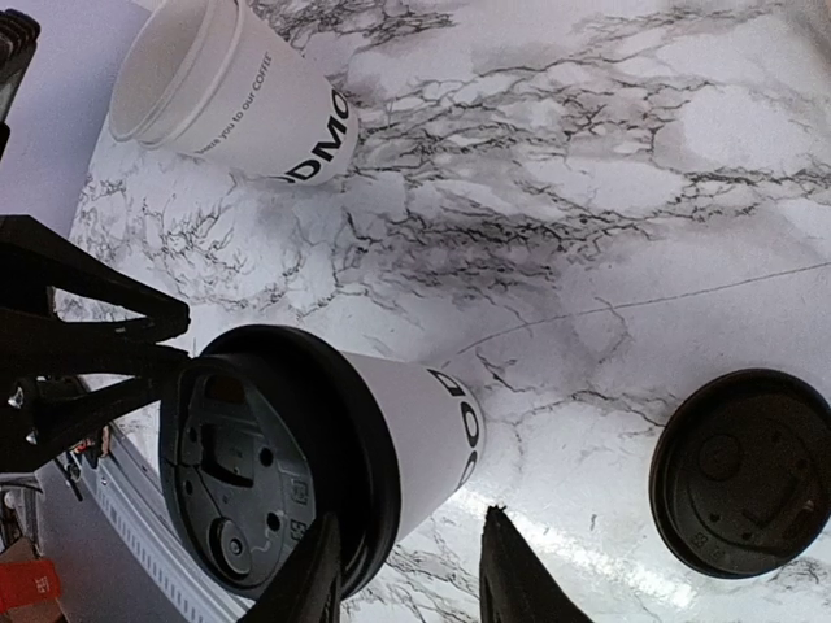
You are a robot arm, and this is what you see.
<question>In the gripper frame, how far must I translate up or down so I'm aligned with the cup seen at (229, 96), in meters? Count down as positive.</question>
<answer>-0.095</answer>
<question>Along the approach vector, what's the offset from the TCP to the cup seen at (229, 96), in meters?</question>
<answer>0.130</answer>
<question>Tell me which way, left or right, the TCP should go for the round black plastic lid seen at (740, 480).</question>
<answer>right</answer>
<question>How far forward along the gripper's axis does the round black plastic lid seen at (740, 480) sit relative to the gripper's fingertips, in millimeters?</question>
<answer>24</answer>
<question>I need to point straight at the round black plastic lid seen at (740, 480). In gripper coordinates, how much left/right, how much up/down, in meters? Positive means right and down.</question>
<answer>[0.126, 0.027]</answer>
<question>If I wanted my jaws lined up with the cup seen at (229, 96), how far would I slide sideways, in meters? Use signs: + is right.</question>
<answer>-0.076</answer>
